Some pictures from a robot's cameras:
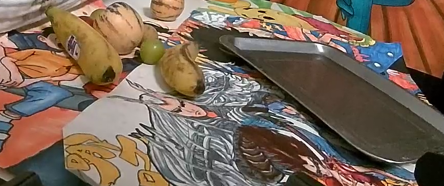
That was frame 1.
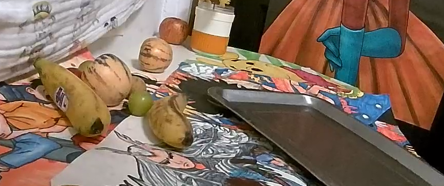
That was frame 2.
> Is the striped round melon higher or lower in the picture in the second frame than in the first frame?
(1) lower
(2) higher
1
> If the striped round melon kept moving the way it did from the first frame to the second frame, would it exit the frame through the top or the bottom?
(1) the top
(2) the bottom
2
